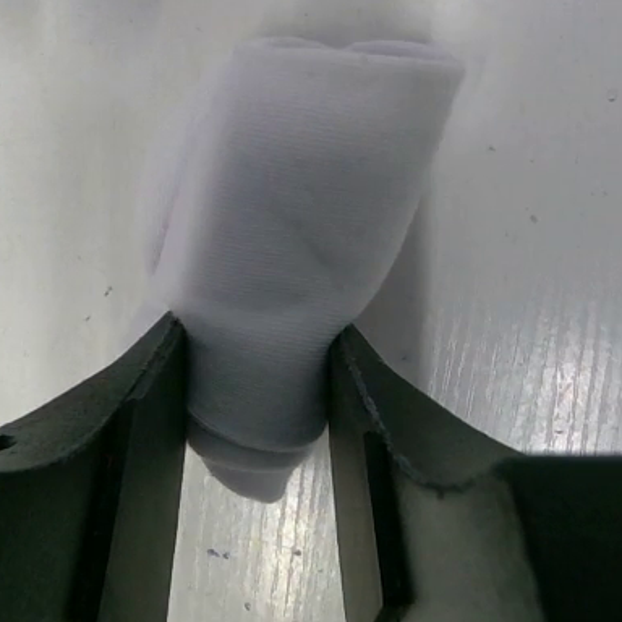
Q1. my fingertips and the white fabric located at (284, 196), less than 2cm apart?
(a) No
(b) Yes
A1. a

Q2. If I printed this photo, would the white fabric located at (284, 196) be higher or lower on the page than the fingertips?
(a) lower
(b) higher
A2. b

